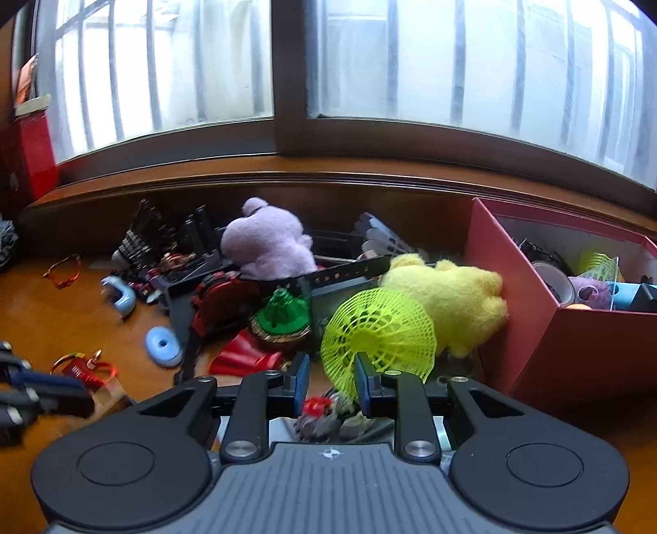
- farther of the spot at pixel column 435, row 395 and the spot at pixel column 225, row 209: The spot at pixel column 225, row 209
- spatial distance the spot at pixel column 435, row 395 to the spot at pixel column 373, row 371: 28 mm
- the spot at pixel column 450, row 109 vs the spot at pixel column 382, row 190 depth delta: 146 mm
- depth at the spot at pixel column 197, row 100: 469 mm
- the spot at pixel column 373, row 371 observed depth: 108 mm
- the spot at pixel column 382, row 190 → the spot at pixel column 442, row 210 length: 65 mm
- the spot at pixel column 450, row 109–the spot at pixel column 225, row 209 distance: 411 mm
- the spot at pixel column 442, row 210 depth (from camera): 295 mm
